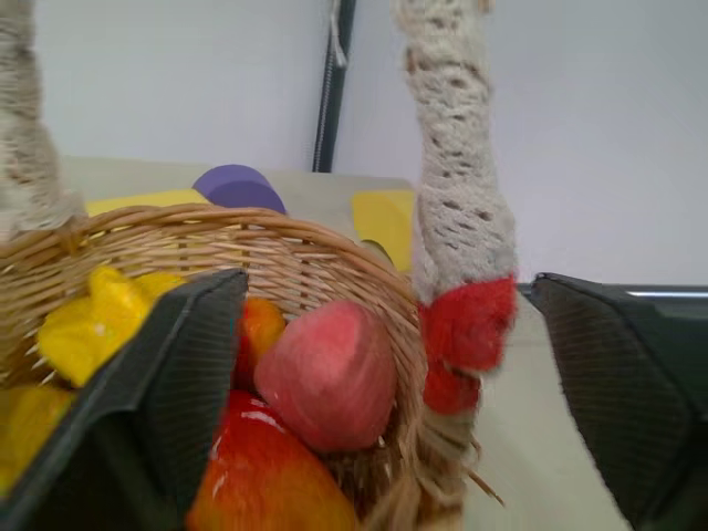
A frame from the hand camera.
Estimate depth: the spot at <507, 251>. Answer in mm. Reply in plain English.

The spot at <507, 251> lies at roughly 102 millimetres from the camera.

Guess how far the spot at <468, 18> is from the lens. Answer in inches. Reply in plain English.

Looking through the camera, the spot at <468, 18> is about 3.8 inches away.

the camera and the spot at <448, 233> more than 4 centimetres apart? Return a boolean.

True

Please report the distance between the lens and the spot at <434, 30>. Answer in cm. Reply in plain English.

The depth of the spot at <434, 30> is 9.7 centimetres.

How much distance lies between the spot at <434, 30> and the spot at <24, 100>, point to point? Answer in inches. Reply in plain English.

The actual distance between the spot at <434, 30> and the spot at <24, 100> is close to 5.9 inches.

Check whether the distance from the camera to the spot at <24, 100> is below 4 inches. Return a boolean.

False

